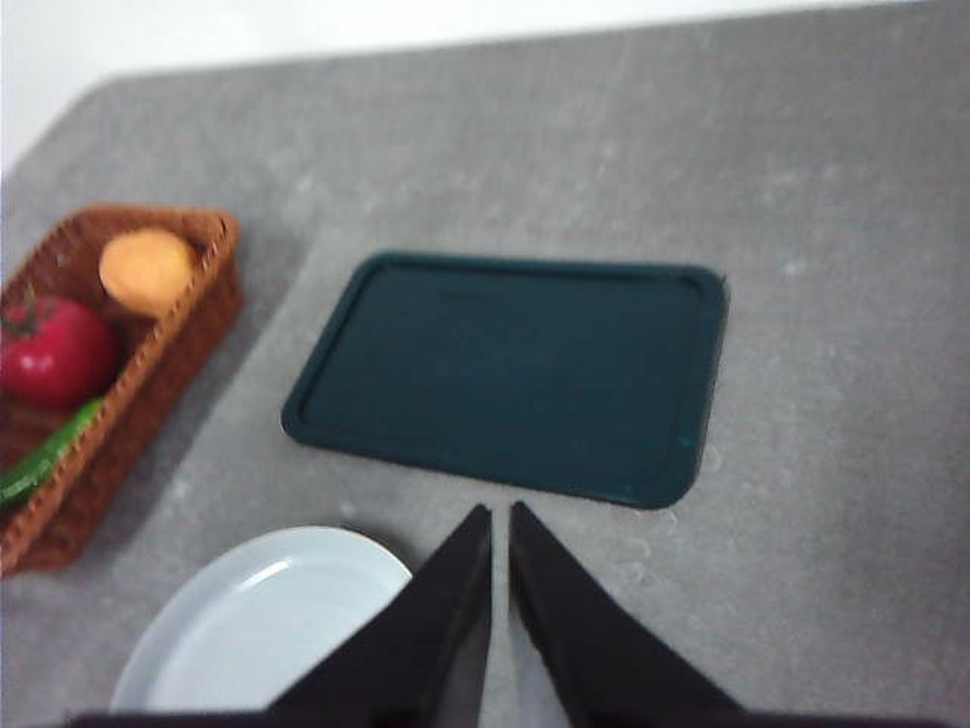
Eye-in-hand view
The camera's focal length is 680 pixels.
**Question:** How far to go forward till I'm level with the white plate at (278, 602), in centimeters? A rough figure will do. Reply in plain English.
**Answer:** Moving straight along its axis, the tool tip reaches the level of the white plate at (278, 602) after 20 centimeters.

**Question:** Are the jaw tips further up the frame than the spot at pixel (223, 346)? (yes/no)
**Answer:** No.

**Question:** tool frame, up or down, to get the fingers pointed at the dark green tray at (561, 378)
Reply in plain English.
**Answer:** For pointing at the dark green tray at (561, 378), the required vertical shift in gripper coordinates is down.

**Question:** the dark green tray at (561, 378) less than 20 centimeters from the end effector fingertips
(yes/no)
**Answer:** No

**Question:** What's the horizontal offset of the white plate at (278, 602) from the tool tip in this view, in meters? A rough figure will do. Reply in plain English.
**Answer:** Lining my fingers up with the white plate at (278, 602) takes a sideways move of 0.12 meters to the left.

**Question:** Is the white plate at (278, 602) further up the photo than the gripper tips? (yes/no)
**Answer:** No.

